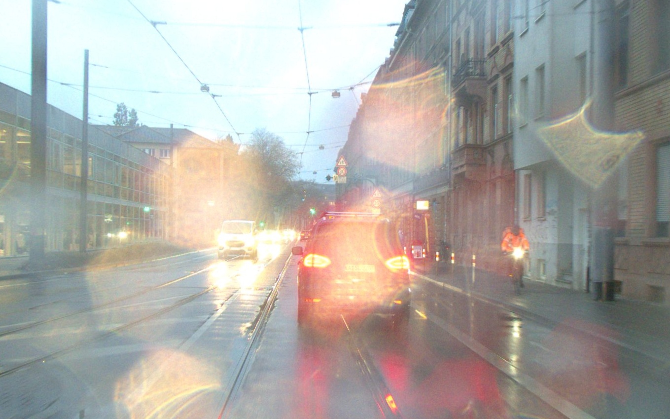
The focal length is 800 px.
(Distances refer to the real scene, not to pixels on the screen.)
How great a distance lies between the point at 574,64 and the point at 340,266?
12901 mm

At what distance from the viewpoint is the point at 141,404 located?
6.95 m

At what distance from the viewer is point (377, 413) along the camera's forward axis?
11.7m

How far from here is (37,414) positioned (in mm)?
6490

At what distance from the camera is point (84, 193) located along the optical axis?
44.0 meters

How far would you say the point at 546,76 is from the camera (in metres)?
22.5

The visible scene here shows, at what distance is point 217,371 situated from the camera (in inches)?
337

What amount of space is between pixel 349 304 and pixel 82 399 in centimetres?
537

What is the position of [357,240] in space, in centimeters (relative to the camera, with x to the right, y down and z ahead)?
(34, 44, 1192)

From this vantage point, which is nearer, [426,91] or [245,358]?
[245,358]

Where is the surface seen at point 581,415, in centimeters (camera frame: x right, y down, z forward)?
(219, 174, 699)

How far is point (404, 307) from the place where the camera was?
11.8 m

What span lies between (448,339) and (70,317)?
6.56 m

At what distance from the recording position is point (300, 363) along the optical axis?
38.6ft

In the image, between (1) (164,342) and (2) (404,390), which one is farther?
(2) (404,390)

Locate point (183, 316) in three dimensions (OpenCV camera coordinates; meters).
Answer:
(-2.64, 1.78, 13.87)

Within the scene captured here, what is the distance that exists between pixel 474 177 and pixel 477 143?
3.05m

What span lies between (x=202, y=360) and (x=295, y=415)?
103 inches

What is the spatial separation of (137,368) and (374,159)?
4521 cm

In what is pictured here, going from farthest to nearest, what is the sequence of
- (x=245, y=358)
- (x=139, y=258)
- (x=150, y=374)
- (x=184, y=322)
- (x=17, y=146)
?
1. (x=139, y=258)
2. (x=17, y=146)
3. (x=184, y=322)
4. (x=245, y=358)
5. (x=150, y=374)

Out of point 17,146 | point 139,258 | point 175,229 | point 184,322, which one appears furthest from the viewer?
point 175,229

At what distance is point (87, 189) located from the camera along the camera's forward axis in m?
44.0

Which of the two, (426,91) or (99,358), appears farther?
(426,91)
